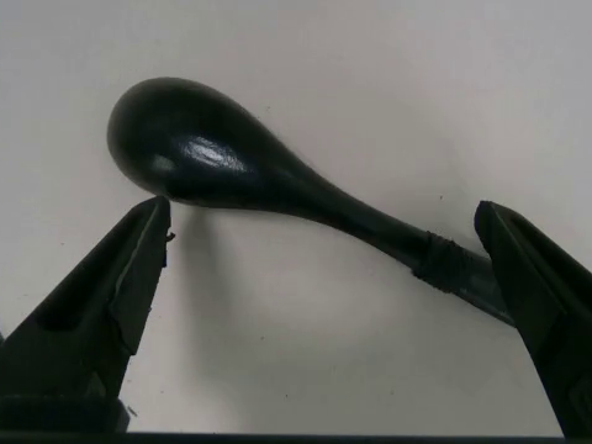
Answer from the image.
Point (x=184, y=151) lies at roughly 5.2 in from the camera.
From the viewpoint of this photo, point (x=311, y=119) is 7.0 in away.
The distance from the camera to point (x=206, y=112) is 5.3 in.
Point (x=176, y=396) lies at roughly 6.7 in from the camera.
